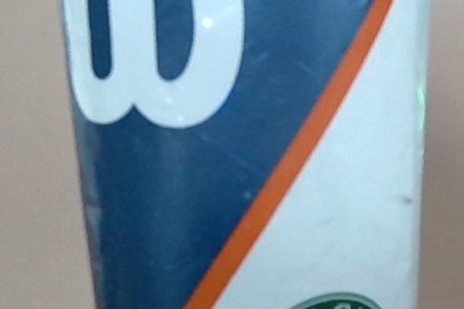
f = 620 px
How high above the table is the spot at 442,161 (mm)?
0 mm.
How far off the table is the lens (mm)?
341 mm.
